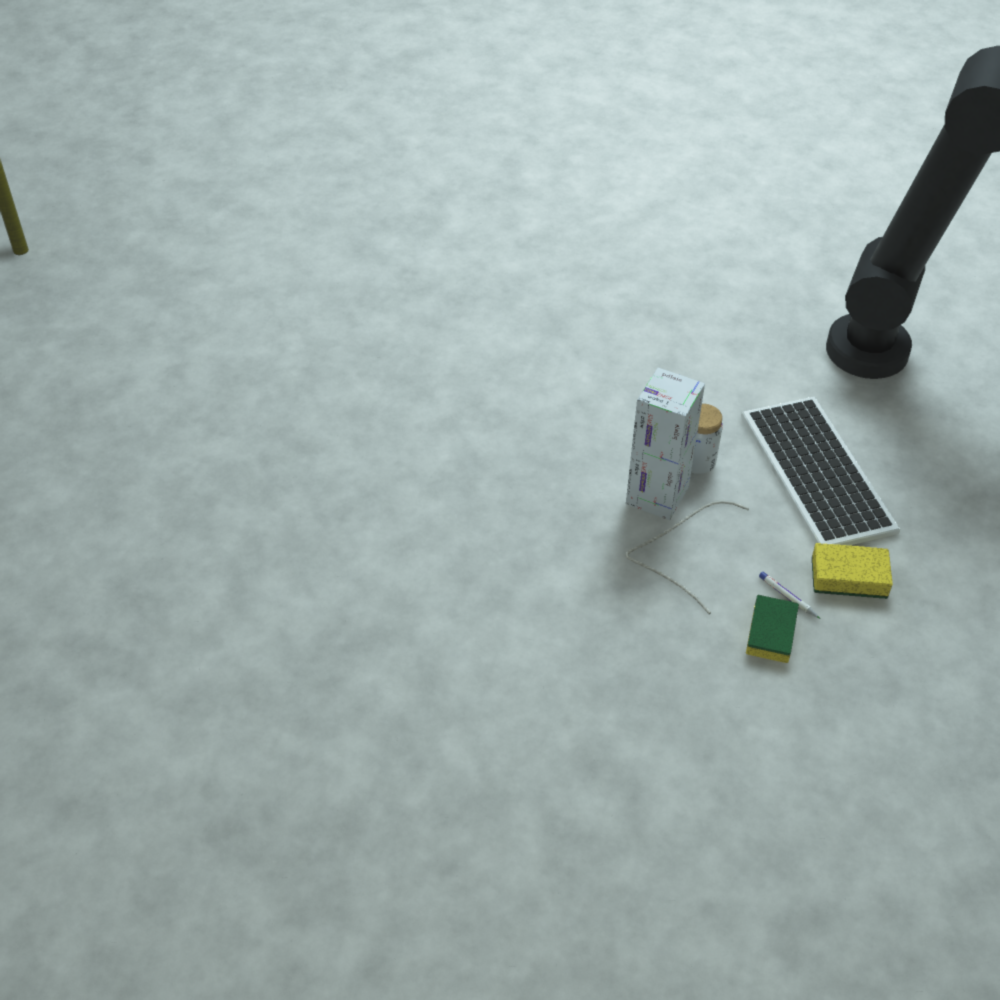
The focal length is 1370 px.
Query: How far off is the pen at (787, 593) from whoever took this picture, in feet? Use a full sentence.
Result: Measured from the camera, the pen at (787, 593) is 6.5 feet away.
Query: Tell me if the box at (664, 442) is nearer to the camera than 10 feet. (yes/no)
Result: yes
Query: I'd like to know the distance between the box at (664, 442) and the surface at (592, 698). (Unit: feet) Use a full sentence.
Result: The box at (664, 442) and the surface at (592, 698) are 1.3 feet apart.
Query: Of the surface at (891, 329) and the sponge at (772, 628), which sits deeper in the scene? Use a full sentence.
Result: Between the surface at (891, 329) and the sponge at (772, 628), the one lying at greater depth is the surface at (891, 329).
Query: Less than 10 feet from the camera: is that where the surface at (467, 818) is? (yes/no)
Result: yes
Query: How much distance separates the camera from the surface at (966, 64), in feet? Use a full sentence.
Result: The surface at (966, 64) appears at a camera distance of 6.5 feet.
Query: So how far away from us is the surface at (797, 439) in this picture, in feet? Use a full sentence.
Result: Seen from the camera, the surface at (797, 439) lies at a depth of 7.2 feet.
